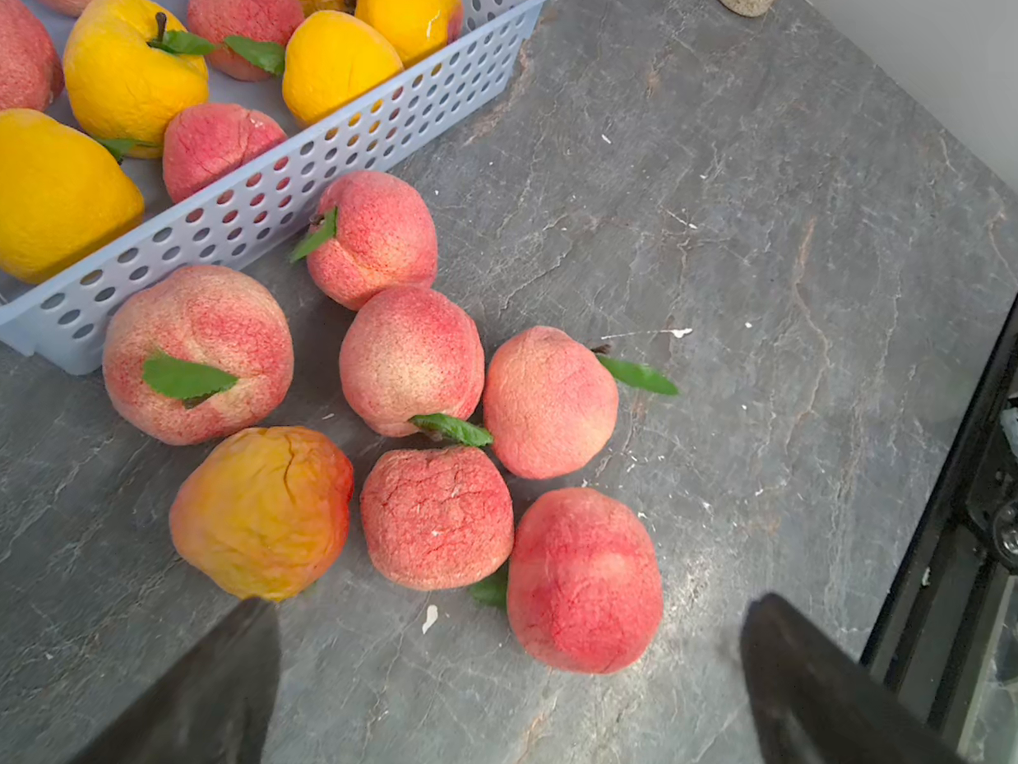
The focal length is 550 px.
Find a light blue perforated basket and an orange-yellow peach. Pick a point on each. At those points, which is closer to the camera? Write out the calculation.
Light blue perforated basket: pixel (315, 176), depth ≈ 29.1 cm
Orange-yellow peach: pixel (261, 507), depth ≈ 20.9 cm
Depths: 20.9 < 29.1
Answer: orange-yellow peach
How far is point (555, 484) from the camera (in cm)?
30.5
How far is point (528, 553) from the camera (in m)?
0.245
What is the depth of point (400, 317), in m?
0.246
